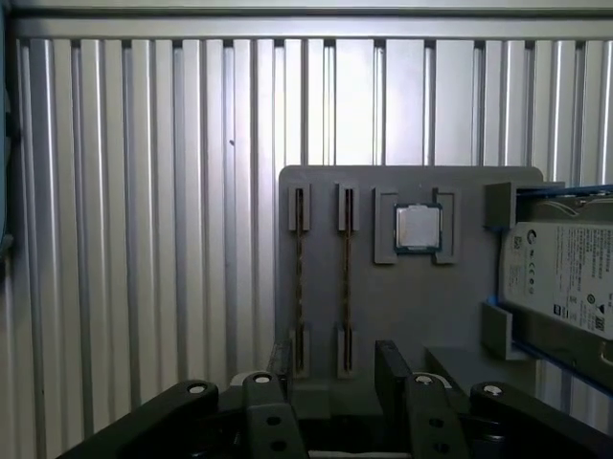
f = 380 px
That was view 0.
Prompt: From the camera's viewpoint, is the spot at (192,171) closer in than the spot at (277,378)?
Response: no

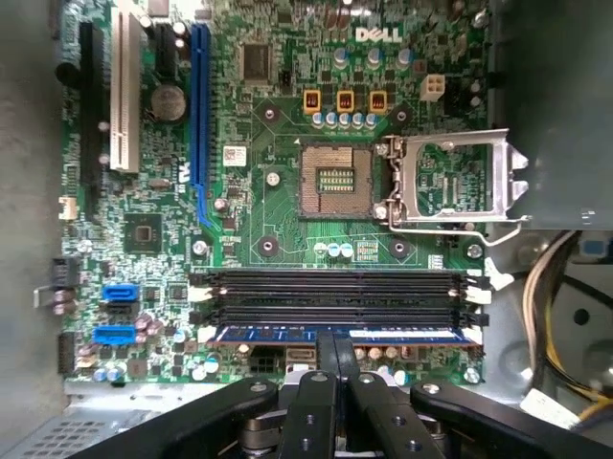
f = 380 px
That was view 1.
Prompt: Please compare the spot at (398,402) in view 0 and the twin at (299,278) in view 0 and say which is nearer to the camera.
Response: the spot at (398,402) in view 0

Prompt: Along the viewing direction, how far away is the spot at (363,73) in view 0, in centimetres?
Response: 29.4 cm

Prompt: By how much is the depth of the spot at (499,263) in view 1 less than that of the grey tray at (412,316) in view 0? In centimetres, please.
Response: 7.3 cm

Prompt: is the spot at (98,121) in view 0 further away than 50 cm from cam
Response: no

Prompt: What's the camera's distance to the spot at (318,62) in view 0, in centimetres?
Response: 29.4 cm

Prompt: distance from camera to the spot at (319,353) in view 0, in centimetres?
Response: 30.0 cm

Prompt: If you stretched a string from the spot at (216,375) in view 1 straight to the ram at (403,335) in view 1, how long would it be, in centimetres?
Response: 10.8 cm

